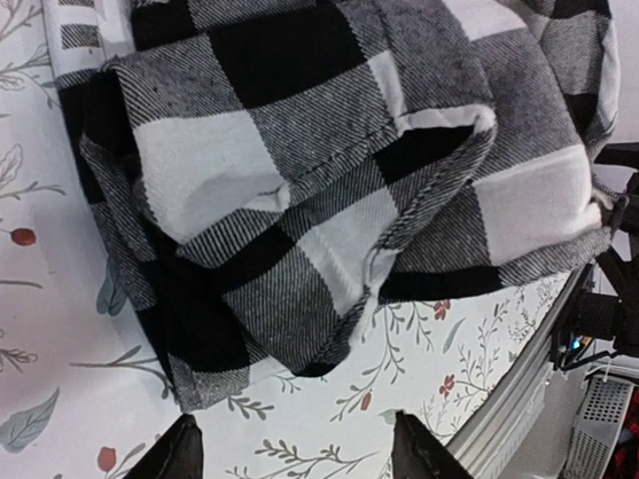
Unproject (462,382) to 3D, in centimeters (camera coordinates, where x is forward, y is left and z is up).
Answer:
(26.7, -10.8, -10.6)

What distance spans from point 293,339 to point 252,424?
0.221 ft

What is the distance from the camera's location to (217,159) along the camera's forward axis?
3.41 inches

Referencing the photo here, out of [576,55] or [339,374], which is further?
[339,374]

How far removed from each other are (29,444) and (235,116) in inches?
4.99

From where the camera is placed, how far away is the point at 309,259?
0.106 meters

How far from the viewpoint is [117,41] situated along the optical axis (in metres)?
0.098

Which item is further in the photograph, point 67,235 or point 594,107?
point 594,107

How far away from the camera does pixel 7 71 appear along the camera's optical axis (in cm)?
8.5

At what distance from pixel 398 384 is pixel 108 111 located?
0.200 metres

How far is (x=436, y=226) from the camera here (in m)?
0.109

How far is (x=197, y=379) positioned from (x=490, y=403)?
0.289 m

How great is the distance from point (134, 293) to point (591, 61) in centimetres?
20.2

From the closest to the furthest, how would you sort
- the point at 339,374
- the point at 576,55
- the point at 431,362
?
1. the point at 576,55
2. the point at 339,374
3. the point at 431,362

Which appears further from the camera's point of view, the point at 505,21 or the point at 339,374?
the point at 339,374

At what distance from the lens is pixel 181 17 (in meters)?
0.095

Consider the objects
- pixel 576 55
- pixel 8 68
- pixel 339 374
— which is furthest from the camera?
pixel 339 374

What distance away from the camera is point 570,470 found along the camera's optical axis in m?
0.689

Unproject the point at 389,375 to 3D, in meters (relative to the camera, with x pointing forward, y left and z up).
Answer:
(0.208, -0.040, -0.076)

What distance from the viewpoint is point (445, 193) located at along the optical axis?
0.332 ft

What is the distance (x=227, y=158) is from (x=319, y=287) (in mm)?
44

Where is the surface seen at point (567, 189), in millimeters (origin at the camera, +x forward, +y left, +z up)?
(92, -68, 13)

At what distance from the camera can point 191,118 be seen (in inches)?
3.25
